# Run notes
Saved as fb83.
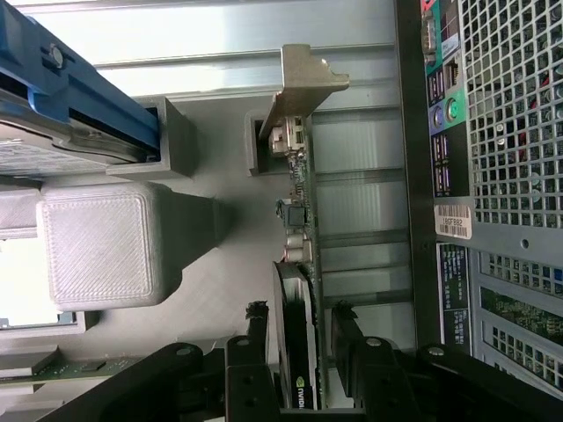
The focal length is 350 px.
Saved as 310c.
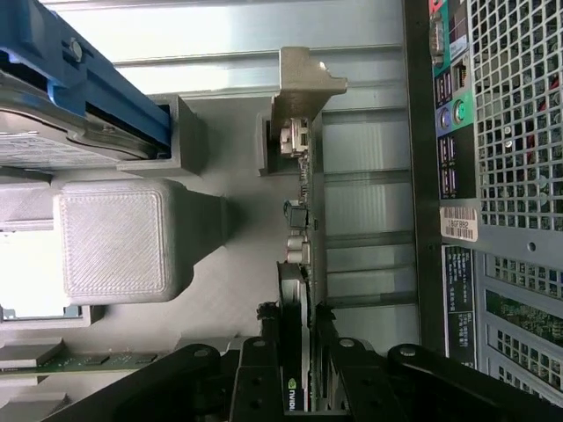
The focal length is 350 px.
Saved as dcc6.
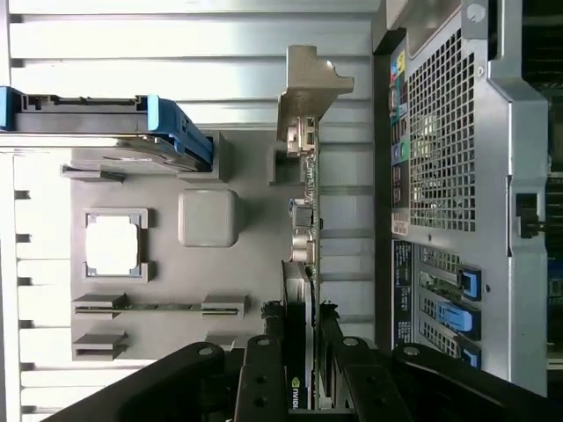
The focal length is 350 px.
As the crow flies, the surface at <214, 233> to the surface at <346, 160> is 182 mm.
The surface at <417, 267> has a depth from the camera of 297 mm.
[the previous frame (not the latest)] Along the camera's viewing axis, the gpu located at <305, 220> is 154 mm out.
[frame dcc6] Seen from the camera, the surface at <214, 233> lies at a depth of 172 mm.
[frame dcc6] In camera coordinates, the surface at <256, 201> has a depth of 313 mm.
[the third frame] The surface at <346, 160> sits 317 mm from the camera.
